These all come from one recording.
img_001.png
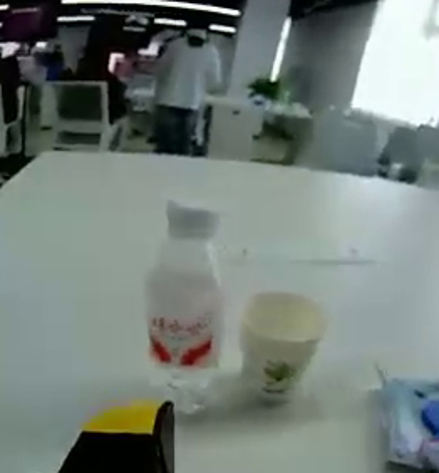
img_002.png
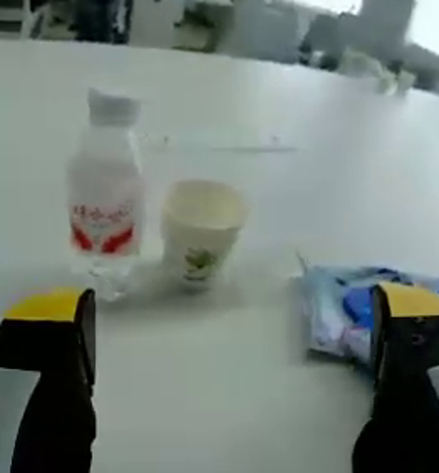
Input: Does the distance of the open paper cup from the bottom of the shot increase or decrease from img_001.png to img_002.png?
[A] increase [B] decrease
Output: [A]
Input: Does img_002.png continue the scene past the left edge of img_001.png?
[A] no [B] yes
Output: [A]
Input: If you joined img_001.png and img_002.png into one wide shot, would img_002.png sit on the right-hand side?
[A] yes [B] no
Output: [A]
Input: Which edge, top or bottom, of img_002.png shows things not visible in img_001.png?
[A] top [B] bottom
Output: [B]
